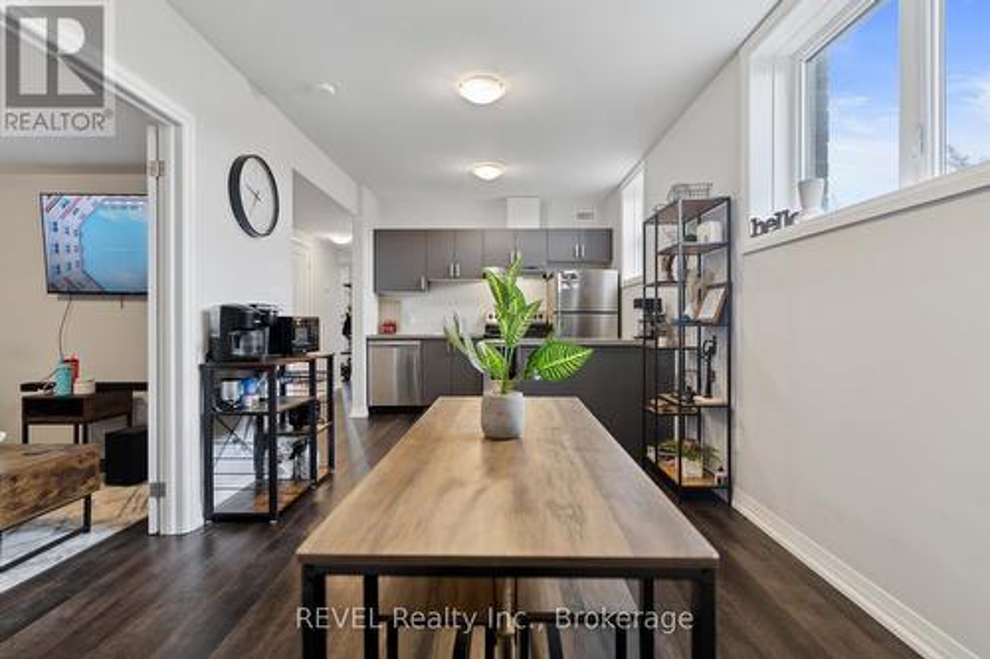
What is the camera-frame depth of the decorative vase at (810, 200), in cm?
232.8
